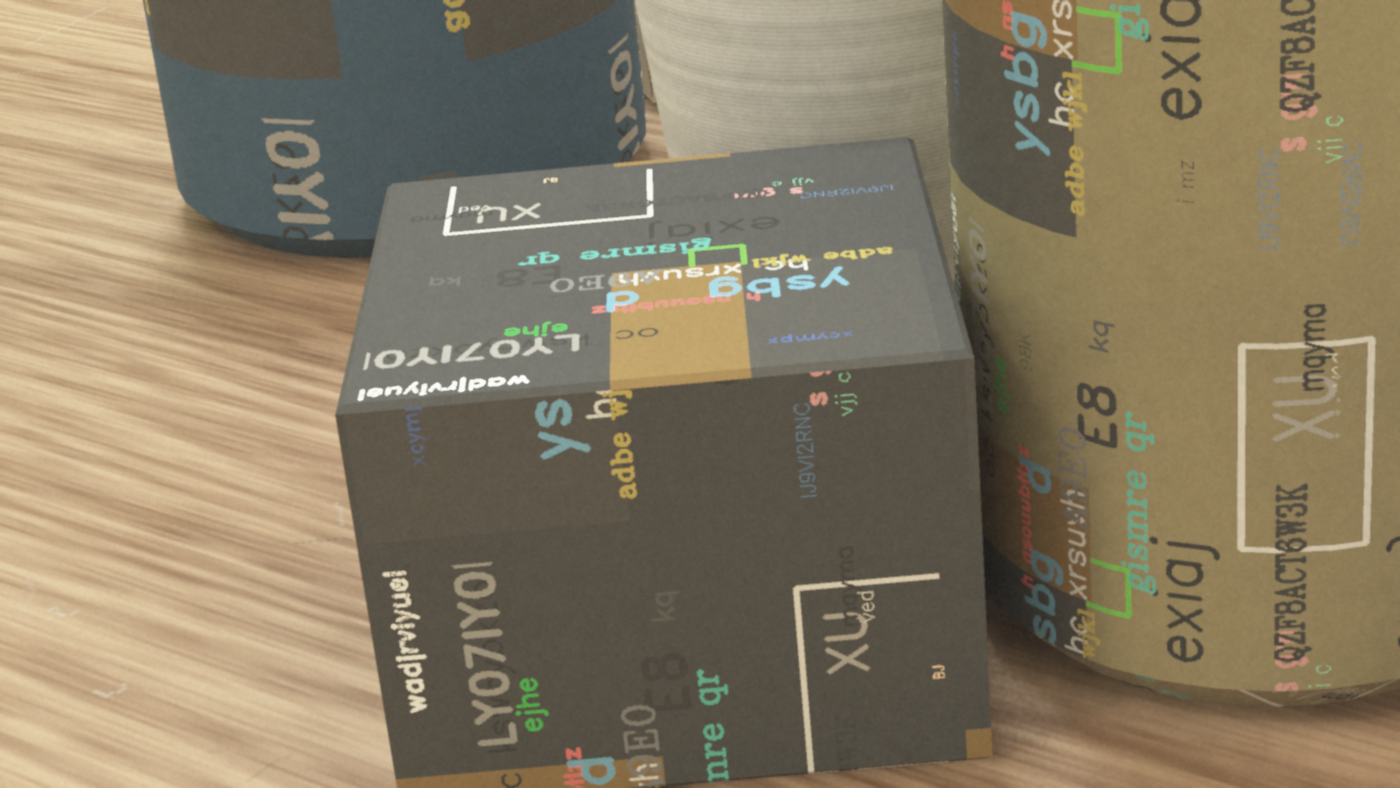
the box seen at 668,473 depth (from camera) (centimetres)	28.3
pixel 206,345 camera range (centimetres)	42.6
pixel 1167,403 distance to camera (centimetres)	28.5
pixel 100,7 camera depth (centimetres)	60.5
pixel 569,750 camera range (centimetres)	29.8
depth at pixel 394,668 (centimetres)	29.3
